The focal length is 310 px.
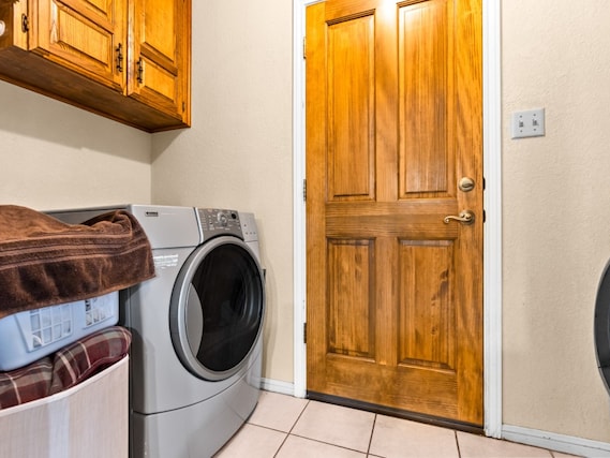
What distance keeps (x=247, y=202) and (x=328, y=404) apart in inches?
43.2

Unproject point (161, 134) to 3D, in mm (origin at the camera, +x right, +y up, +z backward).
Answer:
(-908, 596, -1930)

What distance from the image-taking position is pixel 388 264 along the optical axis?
4.64 feet

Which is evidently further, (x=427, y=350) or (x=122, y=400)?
(x=427, y=350)

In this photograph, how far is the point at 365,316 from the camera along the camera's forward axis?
4.76 feet

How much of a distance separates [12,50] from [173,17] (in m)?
0.86

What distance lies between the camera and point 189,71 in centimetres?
181

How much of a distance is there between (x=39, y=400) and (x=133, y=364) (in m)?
0.32

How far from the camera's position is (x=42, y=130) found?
142 cm

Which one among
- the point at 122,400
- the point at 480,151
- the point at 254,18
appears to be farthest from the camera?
the point at 254,18

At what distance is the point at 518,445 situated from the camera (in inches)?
47.6

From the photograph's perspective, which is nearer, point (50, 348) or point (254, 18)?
point (50, 348)

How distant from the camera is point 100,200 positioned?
5.49 ft

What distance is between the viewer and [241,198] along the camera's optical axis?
169cm

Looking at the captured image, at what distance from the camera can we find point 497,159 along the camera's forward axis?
4.13 ft

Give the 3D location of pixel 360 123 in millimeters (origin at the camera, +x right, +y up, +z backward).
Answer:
(263, 497, -1461)

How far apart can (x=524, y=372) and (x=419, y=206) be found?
2.52ft

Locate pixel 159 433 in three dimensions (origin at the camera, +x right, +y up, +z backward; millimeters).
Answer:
(-437, -612, -915)

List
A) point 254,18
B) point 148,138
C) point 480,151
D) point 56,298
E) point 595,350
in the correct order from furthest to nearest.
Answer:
point 148,138, point 254,18, point 480,151, point 595,350, point 56,298

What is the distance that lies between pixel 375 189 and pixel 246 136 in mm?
766

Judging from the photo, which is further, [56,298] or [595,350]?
[595,350]

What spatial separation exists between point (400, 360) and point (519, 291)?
1.86 feet

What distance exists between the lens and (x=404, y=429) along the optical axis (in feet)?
4.26
